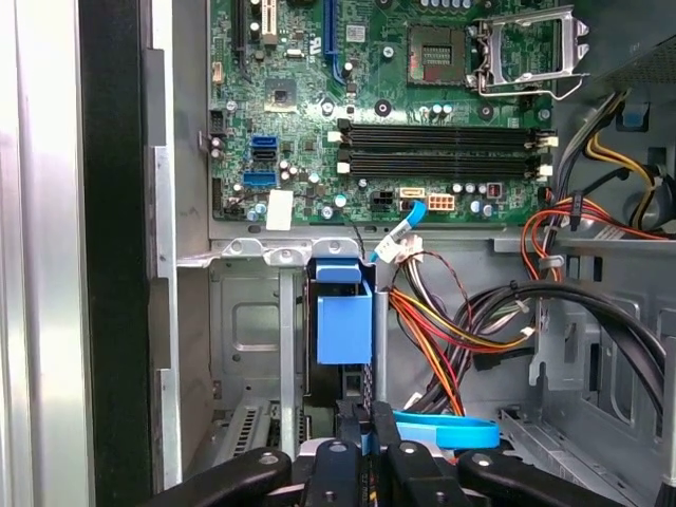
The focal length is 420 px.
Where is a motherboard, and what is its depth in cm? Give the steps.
Location: (349, 105)
Opposite edges: (209, 112), (550, 112)
Apparent size = 550 - 209 = 341 px
Real size ≈ 24.4 cm
Distance from the camera = focal length * real size / apparent size = 420 * 24.4 / 341 = 30.1 cm
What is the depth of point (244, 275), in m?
0.309
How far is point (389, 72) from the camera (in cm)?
29.4
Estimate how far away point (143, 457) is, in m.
0.140
